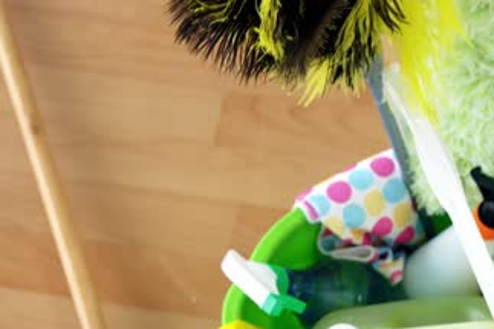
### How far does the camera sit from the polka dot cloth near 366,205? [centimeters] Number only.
162

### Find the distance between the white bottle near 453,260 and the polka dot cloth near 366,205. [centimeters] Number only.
11

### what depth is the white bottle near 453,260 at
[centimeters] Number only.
158

